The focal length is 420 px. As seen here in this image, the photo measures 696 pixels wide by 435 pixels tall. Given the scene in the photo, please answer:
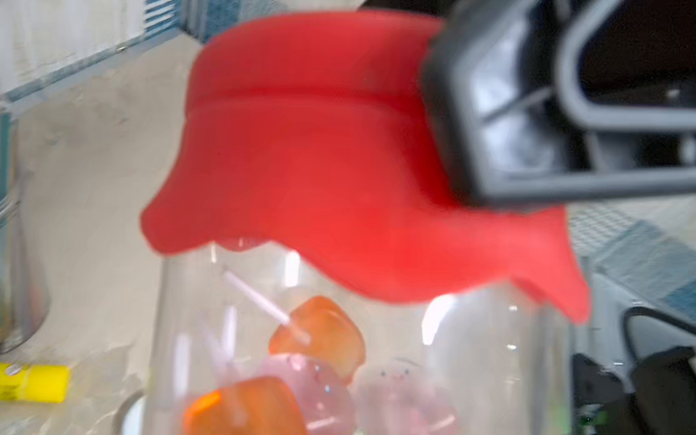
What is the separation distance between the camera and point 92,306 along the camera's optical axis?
0.34 meters

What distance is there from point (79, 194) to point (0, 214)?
0.20 meters

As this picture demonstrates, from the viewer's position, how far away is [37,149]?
0.42 metres

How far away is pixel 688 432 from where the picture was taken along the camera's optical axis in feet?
1.25

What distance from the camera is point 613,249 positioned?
2.267 feet

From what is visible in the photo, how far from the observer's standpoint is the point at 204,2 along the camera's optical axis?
694 mm

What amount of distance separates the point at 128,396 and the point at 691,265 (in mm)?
765

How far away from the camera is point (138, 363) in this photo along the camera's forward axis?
331mm

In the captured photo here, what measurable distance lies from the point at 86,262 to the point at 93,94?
9.30 inches

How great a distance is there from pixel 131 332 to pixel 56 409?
0.246 feet

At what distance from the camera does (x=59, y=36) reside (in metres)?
0.50

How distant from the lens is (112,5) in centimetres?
55.1

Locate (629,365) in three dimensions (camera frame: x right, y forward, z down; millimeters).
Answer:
(367, 582, 184)

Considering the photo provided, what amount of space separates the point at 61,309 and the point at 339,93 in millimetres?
375

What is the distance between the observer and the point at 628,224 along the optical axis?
2.171ft

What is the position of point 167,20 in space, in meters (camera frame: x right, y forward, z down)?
(-0.299, 0.669, -0.302)

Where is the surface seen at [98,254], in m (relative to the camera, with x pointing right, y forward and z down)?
(-0.237, 0.374, 0.033)
